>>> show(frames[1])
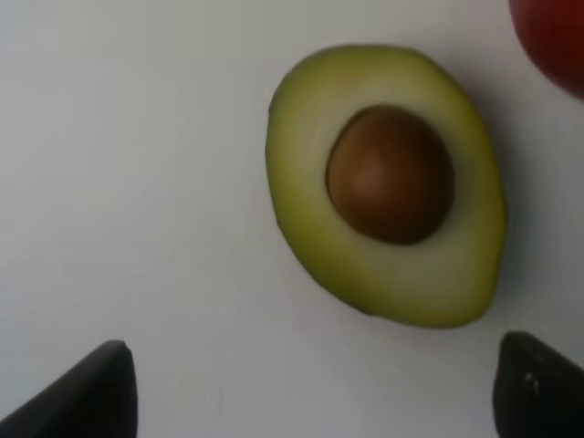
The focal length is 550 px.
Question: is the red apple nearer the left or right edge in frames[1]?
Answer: right

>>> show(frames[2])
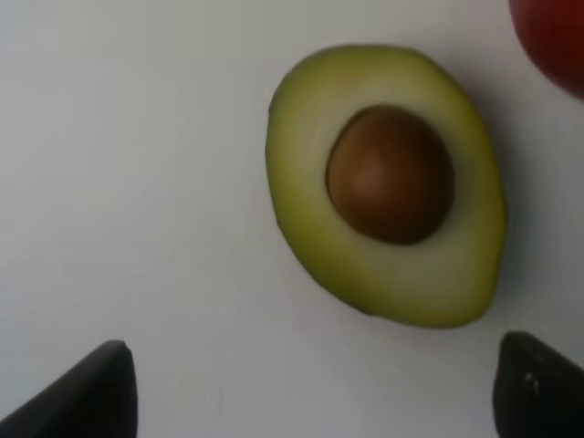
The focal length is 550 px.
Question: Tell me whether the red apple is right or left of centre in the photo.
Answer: right

